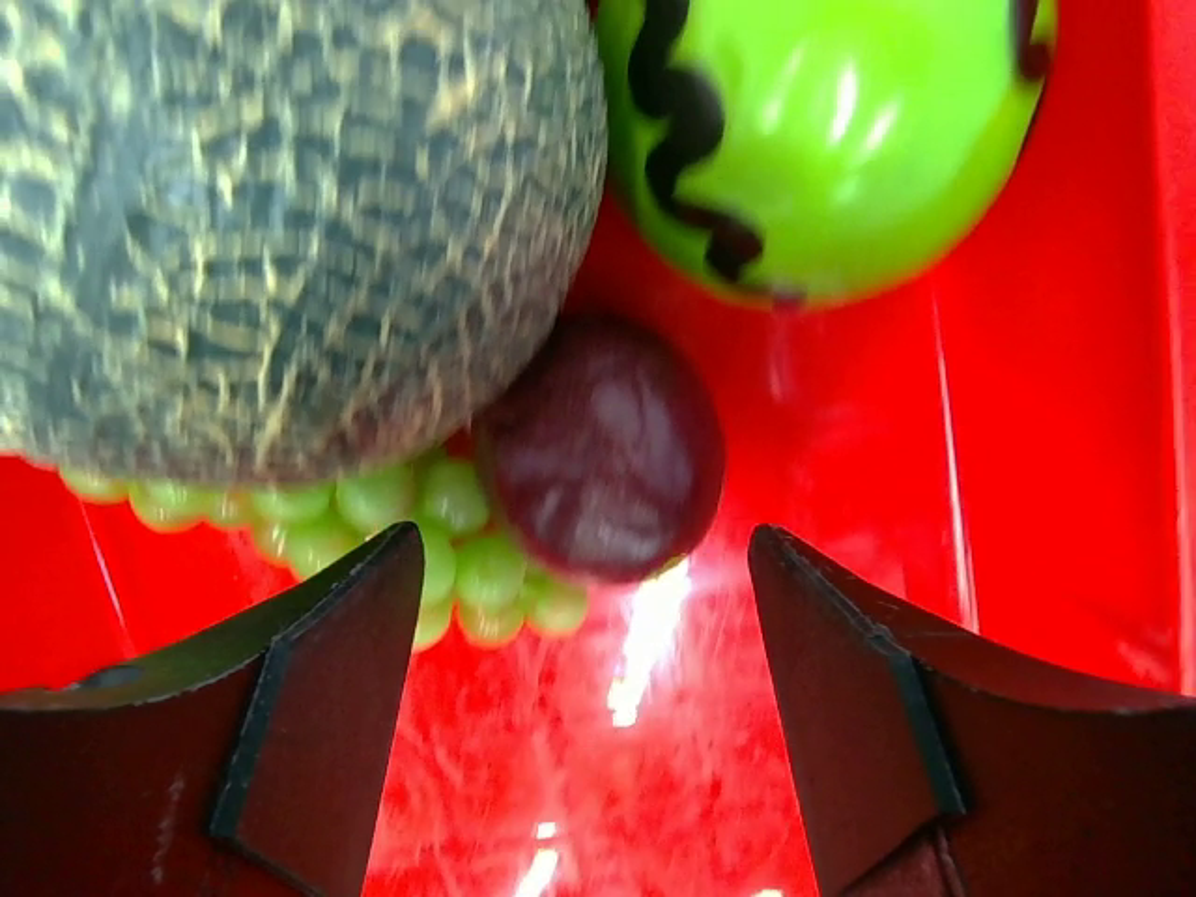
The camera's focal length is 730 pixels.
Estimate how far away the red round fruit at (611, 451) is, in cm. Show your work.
Actual size ≈ 5.3 cm
Edge pixels: (529, 550), (687, 362)
Apparent size = sqrt((687 - 529)^2 + (550 - 362)^2) = 246 px
Distance from the camera = focal length * actual size / apparent size = 730 * 5.3 / 246 = 15.7 cm
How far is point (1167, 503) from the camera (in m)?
0.126
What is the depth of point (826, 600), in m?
0.105
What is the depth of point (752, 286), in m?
0.135
